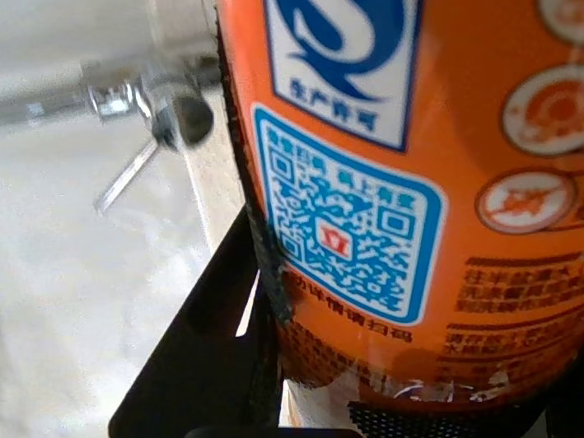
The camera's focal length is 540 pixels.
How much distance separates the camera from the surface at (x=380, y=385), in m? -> About 0.081 metres.
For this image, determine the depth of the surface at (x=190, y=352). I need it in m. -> About 0.086 metres.
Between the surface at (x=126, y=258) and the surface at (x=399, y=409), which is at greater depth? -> The surface at (x=126, y=258).
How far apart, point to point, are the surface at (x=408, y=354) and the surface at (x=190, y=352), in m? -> About 0.034 metres.
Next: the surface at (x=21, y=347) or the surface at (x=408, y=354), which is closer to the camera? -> The surface at (x=408, y=354).
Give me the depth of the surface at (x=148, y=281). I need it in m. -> About 0.635 metres.
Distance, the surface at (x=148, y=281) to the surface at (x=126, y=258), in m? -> About 0.046 metres.
